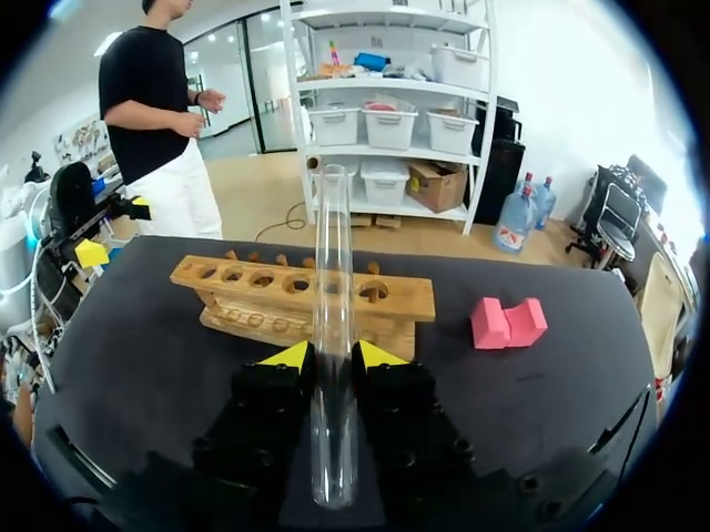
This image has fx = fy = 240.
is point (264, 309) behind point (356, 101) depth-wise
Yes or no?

No

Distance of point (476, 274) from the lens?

About 285 millimeters

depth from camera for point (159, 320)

About 242 millimeters

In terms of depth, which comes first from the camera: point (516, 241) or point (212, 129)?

Point (516, 241)

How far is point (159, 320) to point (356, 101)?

About 1755 millimeters

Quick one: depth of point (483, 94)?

About 869 millimeters

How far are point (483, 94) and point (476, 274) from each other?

About 1240 millimeters

